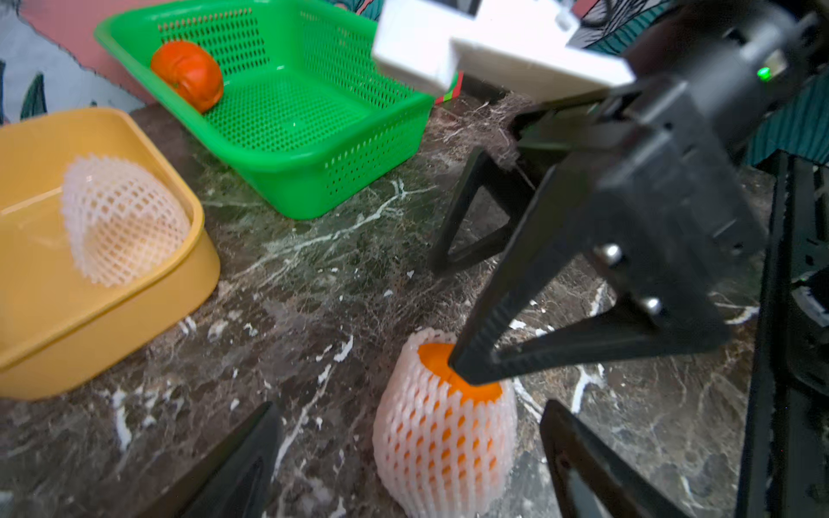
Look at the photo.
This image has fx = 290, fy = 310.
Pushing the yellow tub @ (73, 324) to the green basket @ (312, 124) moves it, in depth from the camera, farther
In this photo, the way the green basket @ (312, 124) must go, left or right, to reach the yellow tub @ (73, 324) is left.
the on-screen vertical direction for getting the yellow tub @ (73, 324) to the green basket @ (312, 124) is up
